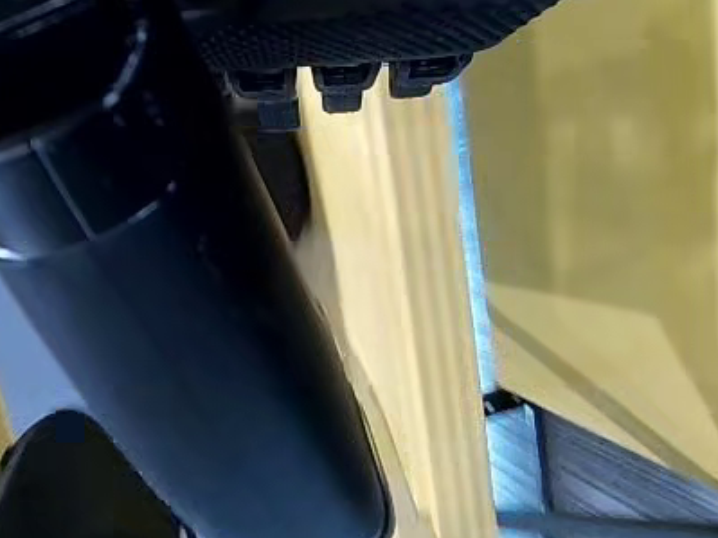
1. Please report the distance between the lens and the surface at x=243, y=393. Measure in metres. Round it.
about 0.07 metres
2. Please report the distance between the lens and the surface at x=186, y=342. Measure in metres. Round it.
about 0.07 metres
3. Please report the distance between the lens and the surface at x=297, y=279. Measure in metres. Round it.
about 0.08 metres
4. Please report the distance between the lens and the surface at x=436, y=47. Measure in metres. Round it.
about 0.08 metres
5. Please report the distance between the lens and the surface at x=155, y=108. Measure in metres. Round it.
about 0.06 metres
6. Please report the distance between the lens and the surface at x=592, y=125. Measure in metres. Round it.
about 0.69 metres
7. distance from camera to the surface at x=394, y=15? Measure in metres. Round it.
about 0.07 metres
8. How far would I have to move to get from the surface at x=436, y=47 to the surface at x=243, y=393 in a straight line? Measure in metres. Round it.
about 0.06 metres
